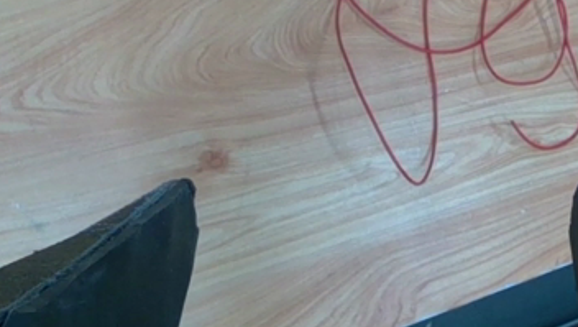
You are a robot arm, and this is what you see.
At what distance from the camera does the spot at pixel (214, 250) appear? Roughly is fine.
approximately 0.38 metres
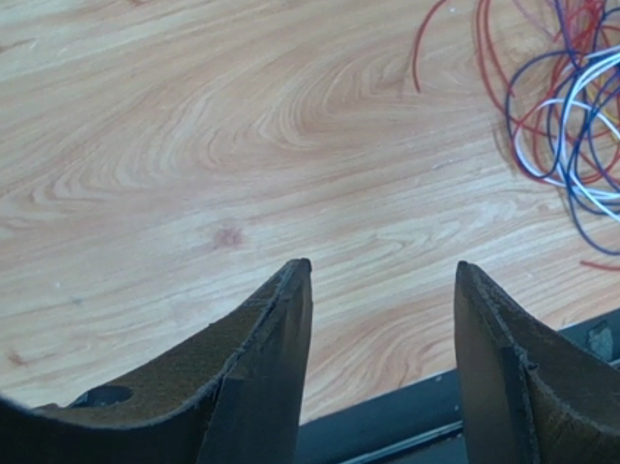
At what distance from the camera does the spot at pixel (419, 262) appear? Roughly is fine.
approximately 0.37 metres
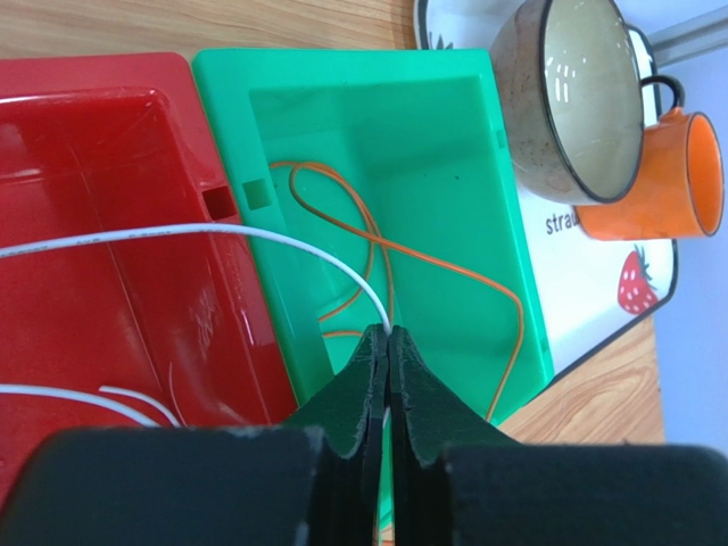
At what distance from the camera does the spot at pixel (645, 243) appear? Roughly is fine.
approximately 0.47 metres
